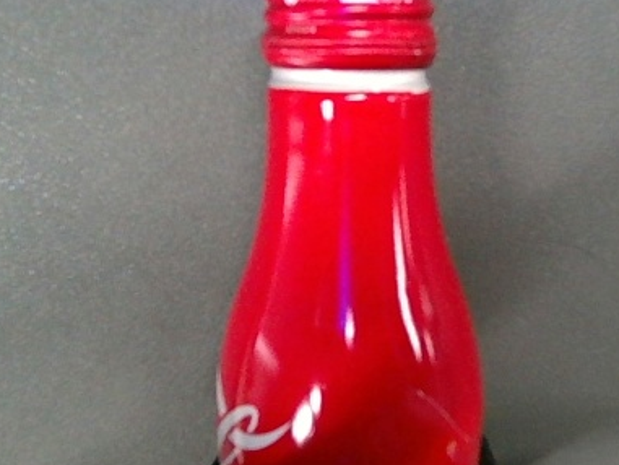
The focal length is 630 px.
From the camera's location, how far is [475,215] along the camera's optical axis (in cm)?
13.7

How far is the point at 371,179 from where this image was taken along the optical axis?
102mm

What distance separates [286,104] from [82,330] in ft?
0.258

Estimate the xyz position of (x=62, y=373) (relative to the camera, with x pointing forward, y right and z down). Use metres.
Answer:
(0.153, -0.057, 0.033)

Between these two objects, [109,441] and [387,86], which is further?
[109,441]

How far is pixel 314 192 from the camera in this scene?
0.103 metres

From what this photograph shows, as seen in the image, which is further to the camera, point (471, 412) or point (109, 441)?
point (109, 441)

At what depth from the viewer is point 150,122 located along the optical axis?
13.6cm

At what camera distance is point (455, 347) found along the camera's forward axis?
0.350ft

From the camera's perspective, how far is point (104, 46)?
0.132 metres

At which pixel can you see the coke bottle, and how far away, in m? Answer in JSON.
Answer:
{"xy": [348, 365], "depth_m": 0.102}

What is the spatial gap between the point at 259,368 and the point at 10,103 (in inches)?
3.05

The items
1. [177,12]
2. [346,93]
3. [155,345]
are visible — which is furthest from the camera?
[155,345]

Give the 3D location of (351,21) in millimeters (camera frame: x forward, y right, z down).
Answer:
(100, 7, -33)

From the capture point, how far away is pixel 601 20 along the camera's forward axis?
0.406 feet

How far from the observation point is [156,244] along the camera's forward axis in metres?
0.143

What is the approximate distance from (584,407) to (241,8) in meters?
0.122

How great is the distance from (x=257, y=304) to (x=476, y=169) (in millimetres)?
58
